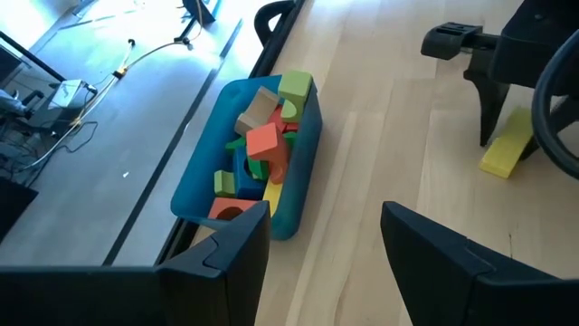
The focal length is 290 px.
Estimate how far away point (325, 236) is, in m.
0.296
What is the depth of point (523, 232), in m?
0.236
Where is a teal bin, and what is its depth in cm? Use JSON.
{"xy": [194, 196], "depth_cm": 32.5}
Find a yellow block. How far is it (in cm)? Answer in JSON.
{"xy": [499, 159], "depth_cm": 26.0}
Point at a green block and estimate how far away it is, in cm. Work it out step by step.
Position in the image: (223, 179)
Edge pixels: (224, 171), (224, 196)
Size in the image = 196 - 171 = 25 px
True size ~ 3.0 cm
Depth = focal length * true size / size in the image = 290 * 3.0 / 25 = 34.8 cm
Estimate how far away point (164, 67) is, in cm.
249.3
